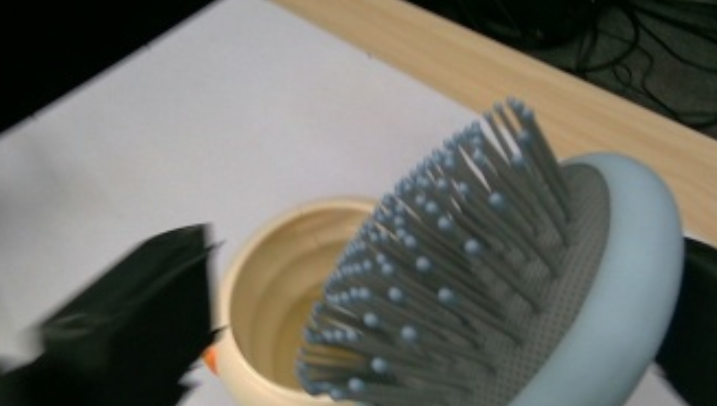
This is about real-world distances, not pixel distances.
As the crow flies, point 222,106 to point 354,36 is 15.1 centimeters.
Point 658,389 and point 678,23 sit about 149.8 centimeters from each other.
The distance of point 626,233 from point 180,108 is about 41.7 centimeters.
